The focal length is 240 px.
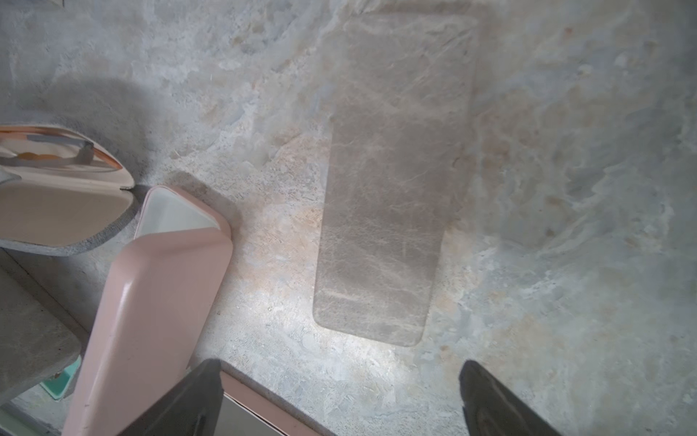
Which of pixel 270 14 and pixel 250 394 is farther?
pixel 250 394

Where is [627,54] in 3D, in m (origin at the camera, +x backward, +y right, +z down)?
(-0.130, 0.153, -0.086)

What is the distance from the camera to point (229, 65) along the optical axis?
18.4 centimetres

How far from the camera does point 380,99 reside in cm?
13.8

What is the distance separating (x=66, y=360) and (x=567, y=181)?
15.70 inches

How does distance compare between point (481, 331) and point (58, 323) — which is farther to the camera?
point (58, 323)

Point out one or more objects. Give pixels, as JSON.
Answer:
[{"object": "see-through case", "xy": [389, 182]}]

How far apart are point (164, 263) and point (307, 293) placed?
0.10m

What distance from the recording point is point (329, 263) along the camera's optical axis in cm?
14.8

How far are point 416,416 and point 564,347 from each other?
107 mm

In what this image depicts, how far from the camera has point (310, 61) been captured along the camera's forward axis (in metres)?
0.17

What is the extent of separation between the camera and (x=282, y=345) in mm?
199

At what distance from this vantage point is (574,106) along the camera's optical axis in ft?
0.45

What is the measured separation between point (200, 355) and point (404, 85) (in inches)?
10.01

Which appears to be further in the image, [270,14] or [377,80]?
[270,14]

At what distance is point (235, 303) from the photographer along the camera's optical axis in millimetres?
204

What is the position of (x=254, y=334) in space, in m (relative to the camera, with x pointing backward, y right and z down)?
(-0.203, -0.071, 0.082)

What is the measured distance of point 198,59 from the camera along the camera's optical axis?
18.9cm
